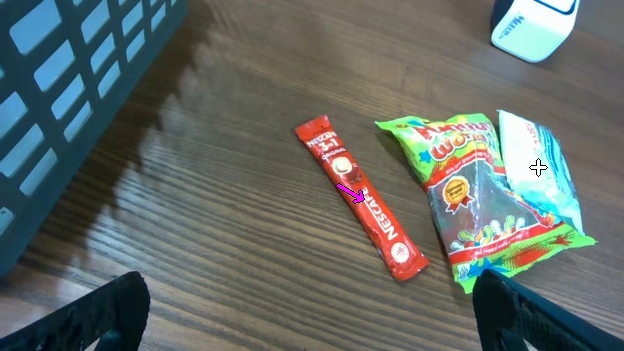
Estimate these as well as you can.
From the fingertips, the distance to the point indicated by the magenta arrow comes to 17.1 cm.
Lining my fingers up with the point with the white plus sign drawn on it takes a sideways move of 21.7 cm to the right.
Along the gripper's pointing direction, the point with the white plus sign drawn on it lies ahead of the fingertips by 20.4 cm.
